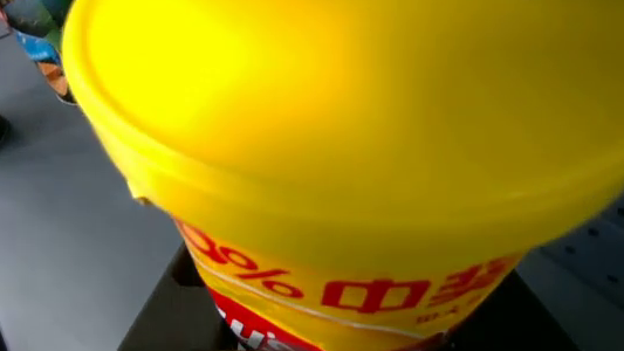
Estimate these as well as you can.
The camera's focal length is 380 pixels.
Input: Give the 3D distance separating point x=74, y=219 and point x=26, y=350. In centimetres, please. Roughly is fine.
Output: It comes to 9 cm.
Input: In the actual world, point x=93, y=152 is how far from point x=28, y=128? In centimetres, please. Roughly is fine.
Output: Close to 7 cm.
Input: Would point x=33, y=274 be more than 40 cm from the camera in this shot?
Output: no
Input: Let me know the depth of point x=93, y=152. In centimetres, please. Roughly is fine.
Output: It's roughly 31 cm from the lens.
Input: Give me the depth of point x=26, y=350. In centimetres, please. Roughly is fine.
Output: I'd estimate 21 cm.
